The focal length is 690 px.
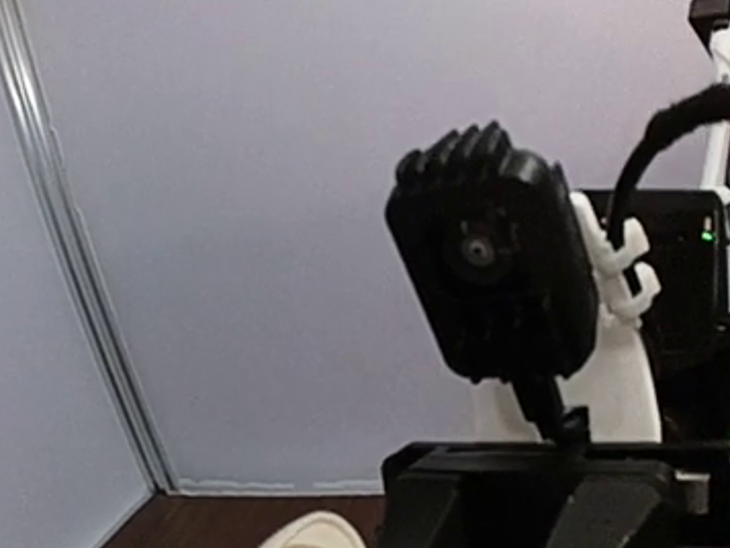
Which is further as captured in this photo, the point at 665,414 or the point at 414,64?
the point at 414,64

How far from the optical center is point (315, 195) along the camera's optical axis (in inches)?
28.65

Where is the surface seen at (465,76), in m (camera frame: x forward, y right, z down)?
(0.640, 0.096, -0.189)

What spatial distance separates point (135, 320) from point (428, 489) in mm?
770

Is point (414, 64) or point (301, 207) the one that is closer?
point (414, 64)

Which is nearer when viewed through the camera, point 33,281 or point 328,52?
point 328,52

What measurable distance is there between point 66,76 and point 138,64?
115mm

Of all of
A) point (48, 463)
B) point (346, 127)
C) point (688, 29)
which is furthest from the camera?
point (48, 463)

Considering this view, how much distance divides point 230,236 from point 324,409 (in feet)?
0.760

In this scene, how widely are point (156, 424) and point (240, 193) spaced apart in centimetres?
36.4

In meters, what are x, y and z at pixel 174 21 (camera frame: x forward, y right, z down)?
(0.721, -0.207, -0.288)

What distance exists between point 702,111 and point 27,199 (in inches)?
33.19

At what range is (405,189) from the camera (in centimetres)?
13.9

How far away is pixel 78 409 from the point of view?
2.673ft

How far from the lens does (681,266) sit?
8.13 inches

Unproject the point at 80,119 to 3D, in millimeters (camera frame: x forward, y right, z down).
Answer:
(800, -350, -201)

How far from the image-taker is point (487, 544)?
155 millimetres

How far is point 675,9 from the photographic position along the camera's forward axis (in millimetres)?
554

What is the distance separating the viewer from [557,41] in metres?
0.602

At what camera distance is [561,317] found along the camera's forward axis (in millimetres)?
137

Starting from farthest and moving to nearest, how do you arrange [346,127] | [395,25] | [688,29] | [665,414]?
[346,127]
[395,25]
[688,29]
[665,414]

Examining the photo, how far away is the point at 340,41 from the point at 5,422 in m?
0.557

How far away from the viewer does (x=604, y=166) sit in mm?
620
